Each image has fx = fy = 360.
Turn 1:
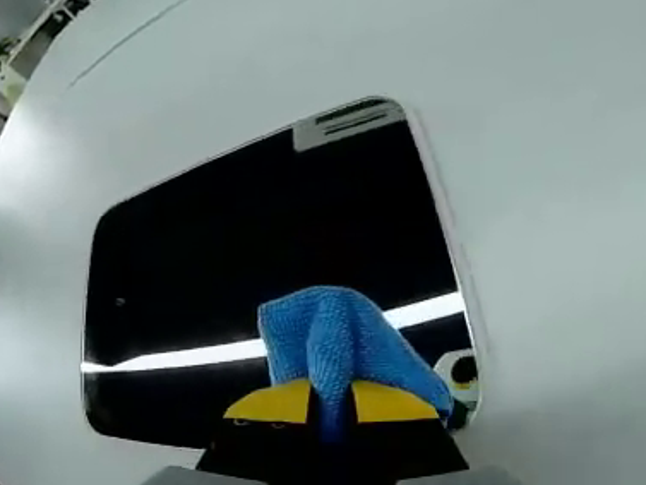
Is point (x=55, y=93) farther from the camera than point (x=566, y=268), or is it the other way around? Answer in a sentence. Between point (x=55, y=93) and point (x=566, y=268), the greater distance from the camera belongs to point (x=55, y=93).
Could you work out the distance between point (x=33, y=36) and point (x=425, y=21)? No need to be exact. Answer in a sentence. The distance of point (x=33, y=36) from point (x=425, y=21) is about 3.83 metres.
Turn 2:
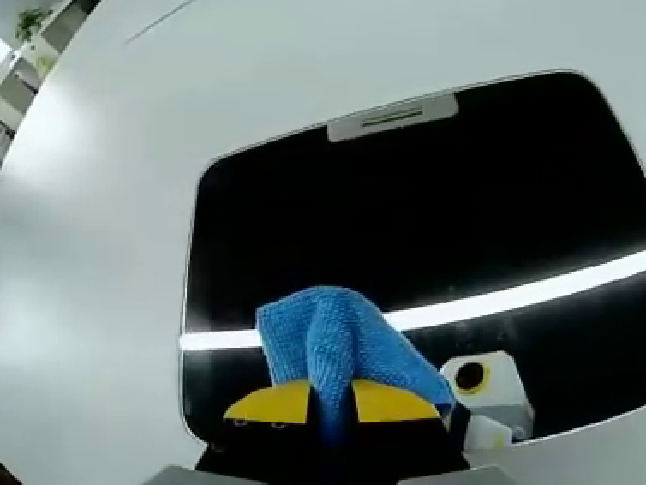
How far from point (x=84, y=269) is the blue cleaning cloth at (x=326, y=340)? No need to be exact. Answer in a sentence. A straight line from the blue cleaning cloth at (x=326, y=340) to point (x=84, y=269) would be 0.23 metres long.
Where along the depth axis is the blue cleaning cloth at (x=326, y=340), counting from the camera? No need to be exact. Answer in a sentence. The distance from the camera to the blue cleaning cloth at (x=326, y=340) is 0.11 metres.
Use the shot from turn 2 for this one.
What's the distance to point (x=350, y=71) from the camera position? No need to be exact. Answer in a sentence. Point (x=350, y=71) sits 0.20 metres from the camera.
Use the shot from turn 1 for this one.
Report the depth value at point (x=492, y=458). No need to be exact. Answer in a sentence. In camera coordinates, point (x=492, y=458) has a depth of 0.11 metres.
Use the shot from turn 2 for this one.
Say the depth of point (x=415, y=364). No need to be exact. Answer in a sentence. From the lens, point (x=415, y=364) is about 0.11 metres away.
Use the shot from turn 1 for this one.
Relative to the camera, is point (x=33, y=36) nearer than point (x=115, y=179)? no
